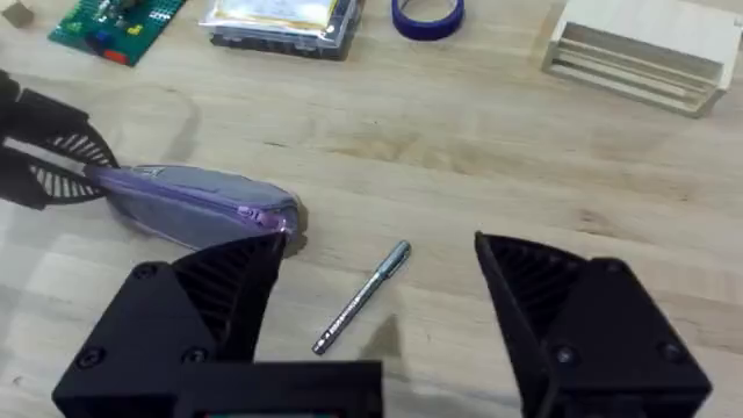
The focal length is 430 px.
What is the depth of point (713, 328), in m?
0.392
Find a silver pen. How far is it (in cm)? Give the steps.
Position in the image: (362, 295)
Endpoints: (315, 353), (409, 243)
Apparent size = √((409 − 315)² + (353 − 243)²) = 145 px
Actual size ≈ 14.2 cm
Distance from the camera = focal length × actual size ÷ apparent size = 430 × 14.2 ÷ 145 = 42.1 cm
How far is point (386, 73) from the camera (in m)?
0.546
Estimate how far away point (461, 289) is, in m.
0.427
